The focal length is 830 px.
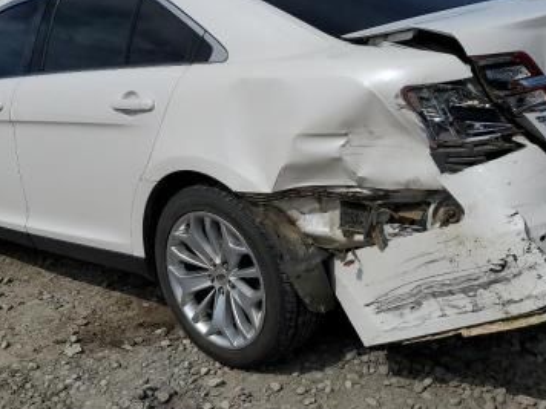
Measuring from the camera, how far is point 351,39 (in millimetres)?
3011

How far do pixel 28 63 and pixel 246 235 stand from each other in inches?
69.3

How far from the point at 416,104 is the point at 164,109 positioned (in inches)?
43.5

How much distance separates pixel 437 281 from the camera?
2714 mm

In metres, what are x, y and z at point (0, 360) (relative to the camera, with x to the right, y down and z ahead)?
(-1.26, 0.72, 3.83)

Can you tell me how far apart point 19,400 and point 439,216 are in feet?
6.27

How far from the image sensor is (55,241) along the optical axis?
410 centimetres

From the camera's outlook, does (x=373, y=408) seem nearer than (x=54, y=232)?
Yes

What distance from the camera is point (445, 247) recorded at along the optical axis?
8.82ft

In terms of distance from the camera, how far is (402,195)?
2.78 m

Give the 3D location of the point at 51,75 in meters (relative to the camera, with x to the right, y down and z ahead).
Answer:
(-1.07, -0.62, 3.94)

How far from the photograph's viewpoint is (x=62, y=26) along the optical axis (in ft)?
13.1

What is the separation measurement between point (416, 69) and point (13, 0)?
2589 mm

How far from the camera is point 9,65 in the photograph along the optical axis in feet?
14.0

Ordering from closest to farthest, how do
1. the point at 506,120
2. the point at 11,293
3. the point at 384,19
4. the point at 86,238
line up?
the point at 506,120 → the point at 384,19 → the point at 86,238 → the point at 11,293

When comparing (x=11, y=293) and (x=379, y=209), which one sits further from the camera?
(x=11, y=293)

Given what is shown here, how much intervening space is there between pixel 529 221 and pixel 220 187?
1175 mm

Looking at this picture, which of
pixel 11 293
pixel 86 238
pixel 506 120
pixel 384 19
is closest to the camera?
pixel 506 120

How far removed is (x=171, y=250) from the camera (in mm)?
3480

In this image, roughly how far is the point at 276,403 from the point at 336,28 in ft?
4.71

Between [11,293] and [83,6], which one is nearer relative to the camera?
[83,6]

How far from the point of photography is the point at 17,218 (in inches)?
171

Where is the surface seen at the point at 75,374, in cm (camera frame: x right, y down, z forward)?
(-86, 74, 361)
